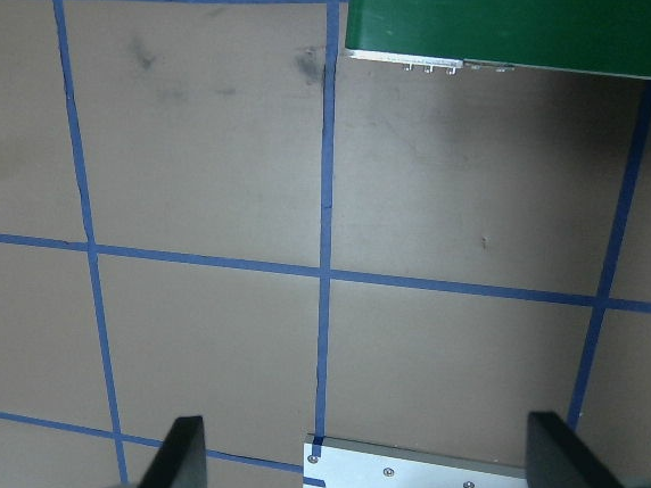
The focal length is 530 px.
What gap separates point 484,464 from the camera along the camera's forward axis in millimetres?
533

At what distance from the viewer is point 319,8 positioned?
1.350 ft

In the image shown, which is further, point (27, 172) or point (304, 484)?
point (304, 484)

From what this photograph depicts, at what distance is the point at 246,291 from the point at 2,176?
0.27 metres

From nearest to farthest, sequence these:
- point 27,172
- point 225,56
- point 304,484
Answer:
1. point 225,56
2. point 27,172
3. point 304,484

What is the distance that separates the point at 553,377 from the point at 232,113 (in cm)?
37.5

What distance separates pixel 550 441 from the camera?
0.430 feet

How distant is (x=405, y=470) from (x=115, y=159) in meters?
0.42

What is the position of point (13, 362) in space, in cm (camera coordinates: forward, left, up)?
(61.2, 36.4, -13.8)

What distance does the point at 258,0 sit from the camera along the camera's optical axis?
41.8 cm

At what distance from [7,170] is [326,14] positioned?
352 millimetres

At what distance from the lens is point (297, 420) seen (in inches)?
22.09

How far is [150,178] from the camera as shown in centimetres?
49.2

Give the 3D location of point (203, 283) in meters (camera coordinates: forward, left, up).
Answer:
(0.523, 0.122, -0.040)

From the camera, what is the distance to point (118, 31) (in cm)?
44.8

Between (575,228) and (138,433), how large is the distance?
0.52 metres

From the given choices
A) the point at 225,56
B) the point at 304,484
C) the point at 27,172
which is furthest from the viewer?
the point at 304,484

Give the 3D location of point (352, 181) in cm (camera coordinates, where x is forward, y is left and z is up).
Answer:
(45.7, -2.3, 5.4)

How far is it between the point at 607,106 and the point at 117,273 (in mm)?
469

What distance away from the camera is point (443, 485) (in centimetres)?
54.2

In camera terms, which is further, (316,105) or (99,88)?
(99,88)

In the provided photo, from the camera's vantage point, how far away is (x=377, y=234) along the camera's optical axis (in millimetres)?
470
